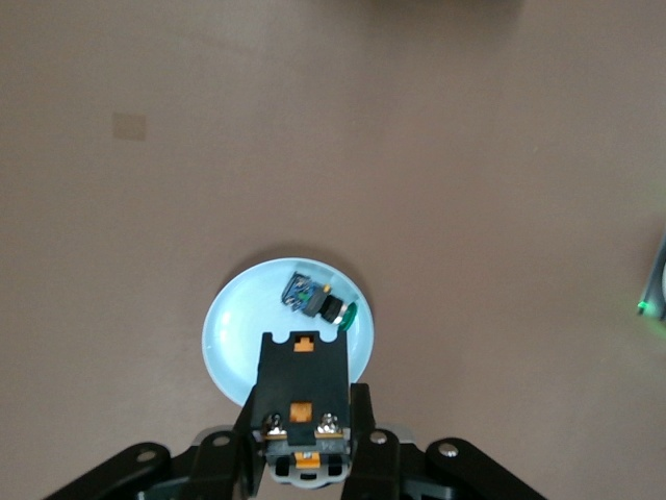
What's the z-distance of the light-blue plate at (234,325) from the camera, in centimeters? Approx. 44.0 cm
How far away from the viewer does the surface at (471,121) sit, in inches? Approx. 17.2 in
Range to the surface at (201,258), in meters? Approx. 0.423 m
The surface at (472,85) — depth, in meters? Approx. 0.428 m
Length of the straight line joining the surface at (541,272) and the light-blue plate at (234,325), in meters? Approx. 0.368 m
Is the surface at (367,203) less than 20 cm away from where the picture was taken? No
